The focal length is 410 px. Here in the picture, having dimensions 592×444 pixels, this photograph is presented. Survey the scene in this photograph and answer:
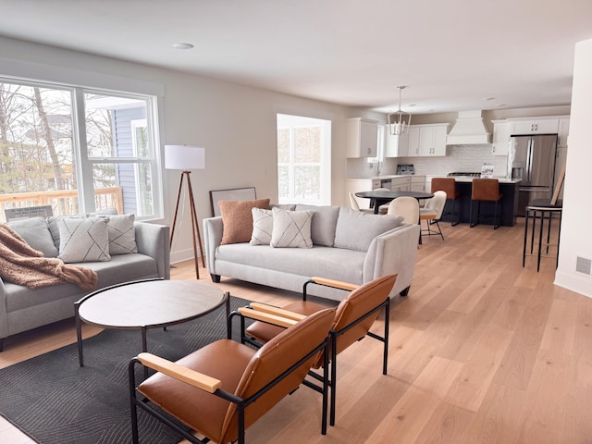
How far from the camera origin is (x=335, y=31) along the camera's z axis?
3506 millimetres

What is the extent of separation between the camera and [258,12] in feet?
9.90

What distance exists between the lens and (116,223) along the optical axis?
382 centimetres

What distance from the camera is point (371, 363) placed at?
2.65 m

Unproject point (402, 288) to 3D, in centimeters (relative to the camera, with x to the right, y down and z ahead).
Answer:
(97, 60, 374)

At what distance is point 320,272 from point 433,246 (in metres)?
3.16

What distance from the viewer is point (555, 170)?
8.31 meters

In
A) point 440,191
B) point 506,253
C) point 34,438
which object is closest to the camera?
point 34,438

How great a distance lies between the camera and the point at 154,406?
86.0 inches

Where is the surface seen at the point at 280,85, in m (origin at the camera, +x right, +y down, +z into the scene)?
(-0.22, -2.00, 6.03)

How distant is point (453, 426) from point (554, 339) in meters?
1.49

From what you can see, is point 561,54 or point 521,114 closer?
point 561,54

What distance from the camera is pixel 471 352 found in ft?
9.20

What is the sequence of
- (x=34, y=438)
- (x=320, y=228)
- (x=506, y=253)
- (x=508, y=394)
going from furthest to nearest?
(x=506, y=253)
(x=320, y=228)
(x=508, y=394)
(x=34, y=438)

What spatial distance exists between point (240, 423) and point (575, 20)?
3839 millimetres

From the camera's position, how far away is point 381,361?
2.69 meters

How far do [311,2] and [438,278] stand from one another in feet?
10.1

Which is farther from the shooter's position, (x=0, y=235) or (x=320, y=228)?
(x=320, y=228)

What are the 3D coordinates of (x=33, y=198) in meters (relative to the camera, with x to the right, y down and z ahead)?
(-2.57, -0.23, 4.03)

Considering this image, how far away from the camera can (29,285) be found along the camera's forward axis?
292 cm

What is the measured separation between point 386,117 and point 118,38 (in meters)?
7.76

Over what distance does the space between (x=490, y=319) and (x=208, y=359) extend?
8.24 ft

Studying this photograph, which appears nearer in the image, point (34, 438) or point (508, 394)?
point (34, 438)
